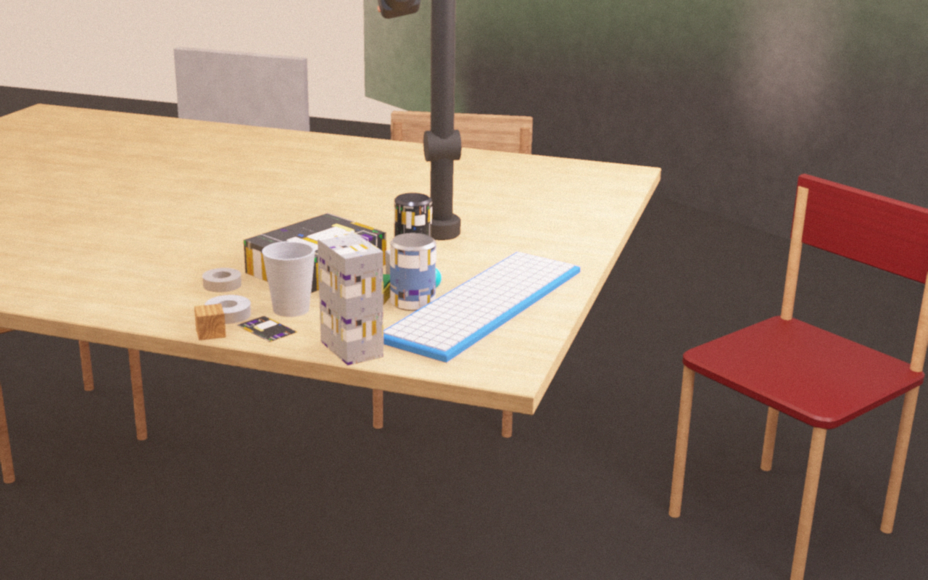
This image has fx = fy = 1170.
straight-line distance the keyboard near (478, 307) to the box near (351, 298)	0.27m
the spot at pixel (127, 274) distance from the cup near (289, 276)	0.36m
depth of the spot at pixel (857, 303)	4.38m
depth of the cup near (289, 276)	1.83m
range the spot at pixel (413, 285) to the spot at pixel (411, 201)	0.21m
spatial distance the spot at pixel (76, 494) to the spot at pixel (857, 303)	2.85m
